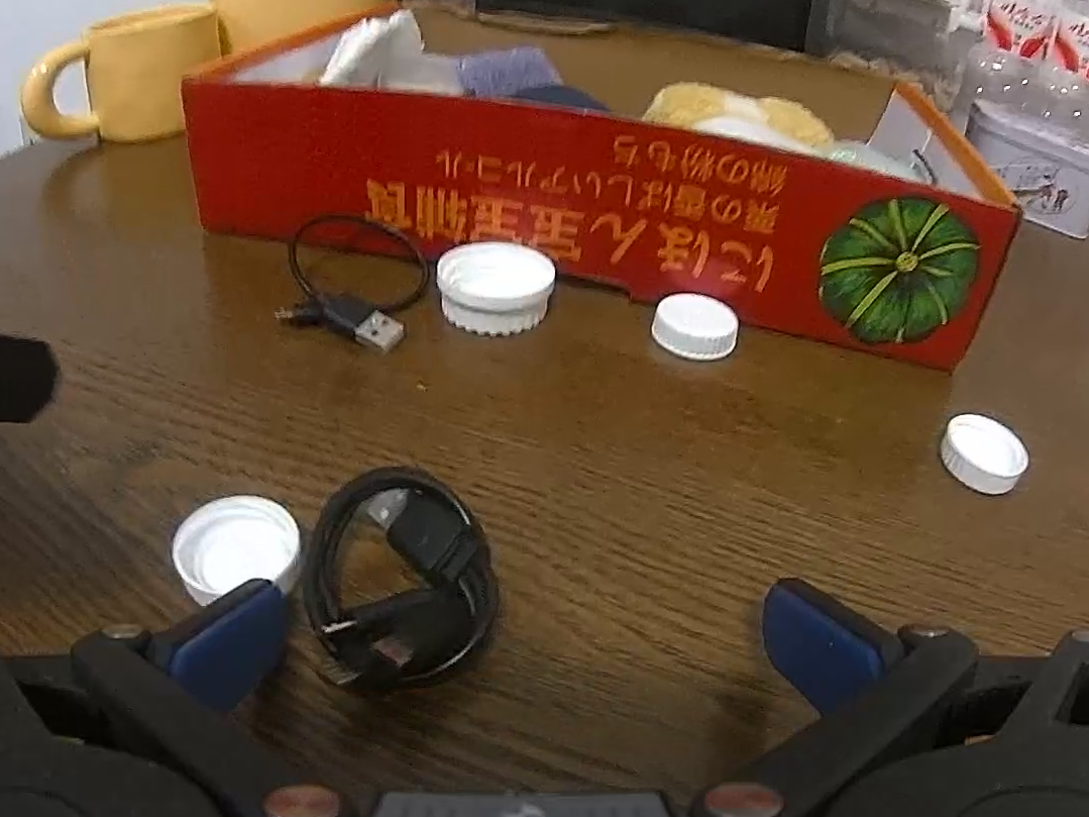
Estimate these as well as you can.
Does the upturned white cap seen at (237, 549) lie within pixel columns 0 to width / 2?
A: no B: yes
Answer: B
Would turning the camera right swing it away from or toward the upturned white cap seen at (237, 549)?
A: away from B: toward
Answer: A
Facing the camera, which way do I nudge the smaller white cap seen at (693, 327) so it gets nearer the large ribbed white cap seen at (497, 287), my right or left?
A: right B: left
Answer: A
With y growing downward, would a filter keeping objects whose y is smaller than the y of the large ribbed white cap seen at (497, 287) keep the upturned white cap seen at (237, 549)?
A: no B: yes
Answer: A
